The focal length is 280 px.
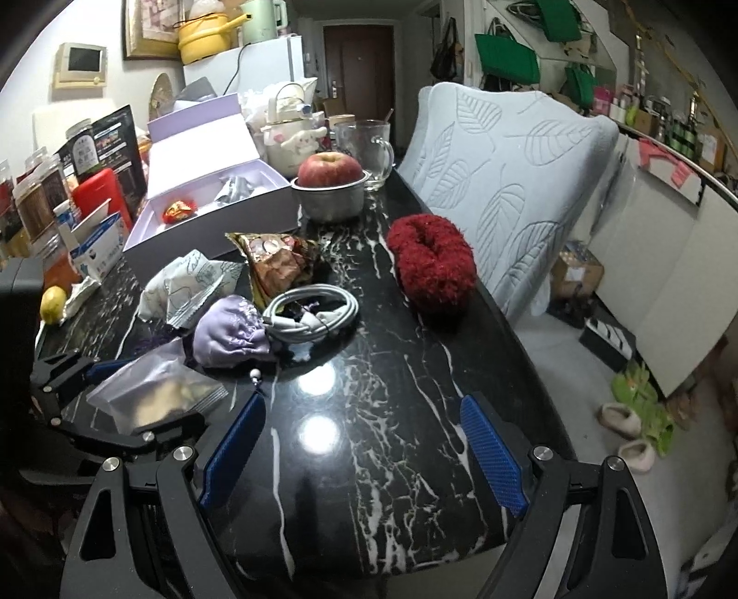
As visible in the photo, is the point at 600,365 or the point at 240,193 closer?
the point at 240,193

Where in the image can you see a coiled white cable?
(313, 314)

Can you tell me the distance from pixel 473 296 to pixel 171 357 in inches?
9.80

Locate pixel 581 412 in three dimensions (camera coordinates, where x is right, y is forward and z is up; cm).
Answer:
(85.9, 82.6, -38.5)

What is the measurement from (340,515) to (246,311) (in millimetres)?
148

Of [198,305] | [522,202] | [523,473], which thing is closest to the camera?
[523,473]

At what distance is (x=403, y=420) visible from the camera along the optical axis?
163mm

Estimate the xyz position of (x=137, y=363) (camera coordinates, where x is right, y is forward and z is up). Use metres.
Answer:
(-0.157, 0.150, -0.034)

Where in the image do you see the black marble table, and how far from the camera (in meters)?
[391, 378], 0.185 meters

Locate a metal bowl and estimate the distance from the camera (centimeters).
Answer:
(331,200), 30.0 centimeters

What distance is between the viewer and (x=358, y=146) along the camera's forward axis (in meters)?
0.361

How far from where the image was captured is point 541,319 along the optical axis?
3.902 feet

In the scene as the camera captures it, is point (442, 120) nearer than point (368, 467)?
No

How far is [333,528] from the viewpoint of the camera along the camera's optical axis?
118mm

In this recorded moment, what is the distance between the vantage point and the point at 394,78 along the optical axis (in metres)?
2.788

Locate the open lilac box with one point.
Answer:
(221,230)

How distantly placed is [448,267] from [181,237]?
282mm

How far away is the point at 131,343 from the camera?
21.3 centimetres

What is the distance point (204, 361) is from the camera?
0.599ft

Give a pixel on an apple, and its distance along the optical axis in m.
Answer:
(330, 168), 0.285 m

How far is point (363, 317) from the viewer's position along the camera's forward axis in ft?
0.741

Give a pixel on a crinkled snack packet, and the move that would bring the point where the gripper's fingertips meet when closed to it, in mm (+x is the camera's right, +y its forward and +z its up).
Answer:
(276, 262), offset (-69, 84, 77)

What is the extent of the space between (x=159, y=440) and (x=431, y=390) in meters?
0.169
